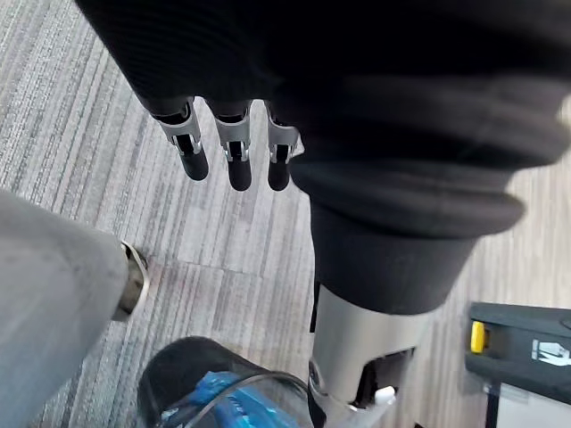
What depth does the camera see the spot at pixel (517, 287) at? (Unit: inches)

about 49.5in

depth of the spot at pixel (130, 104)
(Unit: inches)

about 19.3in

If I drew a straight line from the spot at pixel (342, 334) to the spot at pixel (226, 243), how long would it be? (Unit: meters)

about 0.491m

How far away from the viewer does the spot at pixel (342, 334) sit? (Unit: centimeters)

about 9.9cm

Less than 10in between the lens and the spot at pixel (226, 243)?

no

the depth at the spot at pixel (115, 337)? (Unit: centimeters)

about 46.3cm

